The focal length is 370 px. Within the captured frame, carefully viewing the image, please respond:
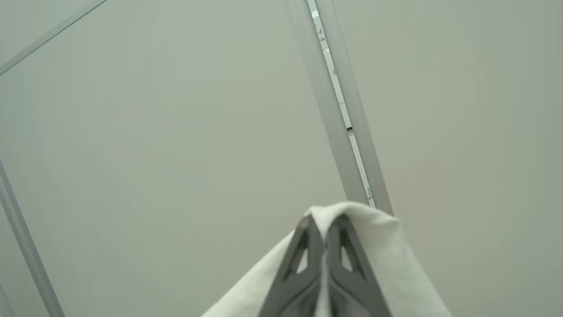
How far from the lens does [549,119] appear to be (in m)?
0.47

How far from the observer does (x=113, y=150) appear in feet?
2.45

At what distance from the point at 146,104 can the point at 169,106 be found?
0.161 feet

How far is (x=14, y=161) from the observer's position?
849 mm

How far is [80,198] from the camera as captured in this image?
79.5 centimetres

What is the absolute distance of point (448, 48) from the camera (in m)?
0.51

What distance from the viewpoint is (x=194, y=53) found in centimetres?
66.0

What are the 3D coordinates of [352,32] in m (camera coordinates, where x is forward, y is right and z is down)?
(0.554, 0.105, -0.184)

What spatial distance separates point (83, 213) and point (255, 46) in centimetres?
51.4

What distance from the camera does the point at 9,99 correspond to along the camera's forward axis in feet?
2.72

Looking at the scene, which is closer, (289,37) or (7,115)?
(289,37)

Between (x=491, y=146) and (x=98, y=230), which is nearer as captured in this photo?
(x=491, y=146)

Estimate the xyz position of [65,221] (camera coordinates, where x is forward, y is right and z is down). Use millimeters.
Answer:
(820, -469, 139)

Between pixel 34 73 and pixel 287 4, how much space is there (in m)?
0.55

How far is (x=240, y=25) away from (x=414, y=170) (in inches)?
14.16

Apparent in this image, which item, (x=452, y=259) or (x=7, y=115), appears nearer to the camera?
(x=452, y=259)

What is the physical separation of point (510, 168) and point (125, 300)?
0.79 meters

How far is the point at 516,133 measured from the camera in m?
0.48

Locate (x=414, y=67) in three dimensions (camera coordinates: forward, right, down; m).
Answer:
(0.526, 0.189, -0.130)

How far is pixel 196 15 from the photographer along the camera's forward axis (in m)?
0.65

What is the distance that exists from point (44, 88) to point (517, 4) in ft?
2.78
